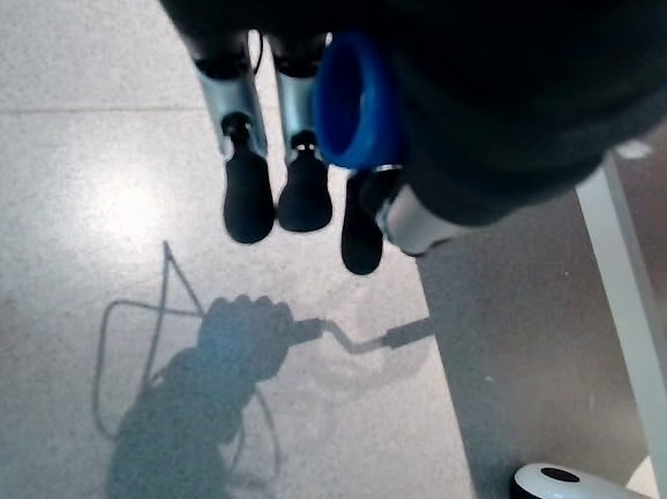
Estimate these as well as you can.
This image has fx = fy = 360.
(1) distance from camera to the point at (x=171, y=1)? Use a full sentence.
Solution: From the viewpoint of this photo, the point at (x=171, y=1) is 7.7 cm away.
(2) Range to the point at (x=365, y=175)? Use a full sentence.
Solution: The point at (x=365, y=175) lies at roughly 11.8 cm from the camera.
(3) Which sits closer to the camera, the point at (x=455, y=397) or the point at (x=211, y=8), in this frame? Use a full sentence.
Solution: In the depth comparison of the point at (x=455, y=397) and the point at (x=211, y=8), the closer one is the point at (x=211, y=8).
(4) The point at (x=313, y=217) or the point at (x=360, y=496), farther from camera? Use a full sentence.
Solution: Of the point at (x=313, y=217) and the point at (x=360, y=496), the more distant from the viewpoint is the point at (x=360, y=496).
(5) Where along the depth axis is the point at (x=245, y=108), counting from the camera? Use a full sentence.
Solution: The point at (x=245, y=108) appears at a camera distance of 11.3 cm.
